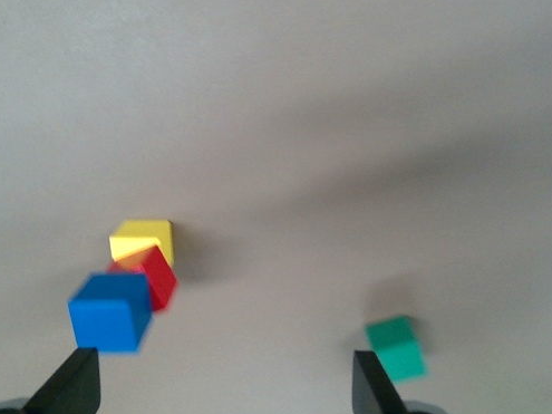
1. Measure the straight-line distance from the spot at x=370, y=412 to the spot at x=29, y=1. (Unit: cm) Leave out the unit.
43.9
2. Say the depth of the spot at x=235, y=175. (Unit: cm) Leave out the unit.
44.4
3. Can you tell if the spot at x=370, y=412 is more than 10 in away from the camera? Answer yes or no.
no
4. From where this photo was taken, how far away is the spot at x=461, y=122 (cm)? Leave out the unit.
42.8
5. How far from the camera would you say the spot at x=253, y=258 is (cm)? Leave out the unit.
47.8
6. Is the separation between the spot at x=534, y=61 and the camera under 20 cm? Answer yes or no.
no
